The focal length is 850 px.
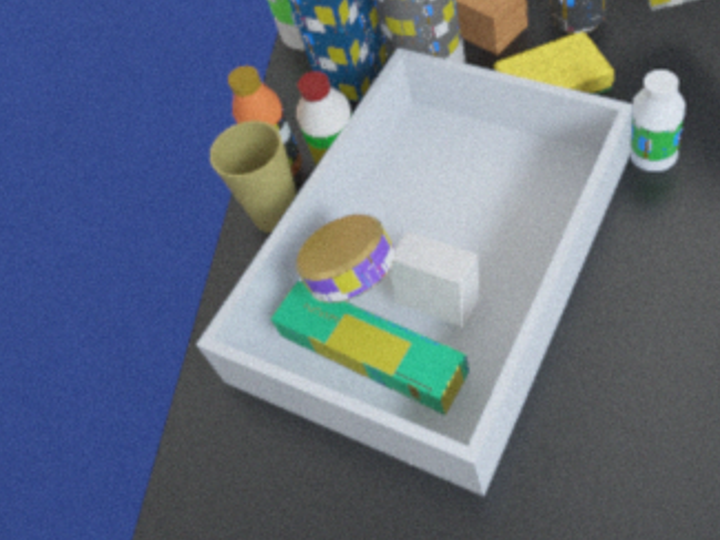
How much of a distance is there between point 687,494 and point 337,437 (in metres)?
0.292

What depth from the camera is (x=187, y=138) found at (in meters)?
2.329

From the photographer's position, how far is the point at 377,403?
76.2 centimetres

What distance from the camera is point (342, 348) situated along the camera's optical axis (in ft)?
2.484

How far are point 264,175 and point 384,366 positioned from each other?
213mm

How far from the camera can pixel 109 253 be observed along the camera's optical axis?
2.165 m

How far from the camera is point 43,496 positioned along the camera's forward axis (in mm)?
1853

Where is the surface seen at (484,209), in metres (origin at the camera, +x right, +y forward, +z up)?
(0.125, 0.848, 0.061)

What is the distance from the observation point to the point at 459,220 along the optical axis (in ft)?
2.780

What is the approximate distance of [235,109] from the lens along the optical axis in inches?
33.40

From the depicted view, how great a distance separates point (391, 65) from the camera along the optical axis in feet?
2.897

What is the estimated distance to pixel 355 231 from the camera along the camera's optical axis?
2.458 feet

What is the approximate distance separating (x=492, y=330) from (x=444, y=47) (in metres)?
0.329

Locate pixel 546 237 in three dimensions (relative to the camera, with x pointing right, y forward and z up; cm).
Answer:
(18.1, 81.5, 3.1)

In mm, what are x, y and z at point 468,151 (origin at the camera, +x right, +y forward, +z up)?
(116, 892, 126)
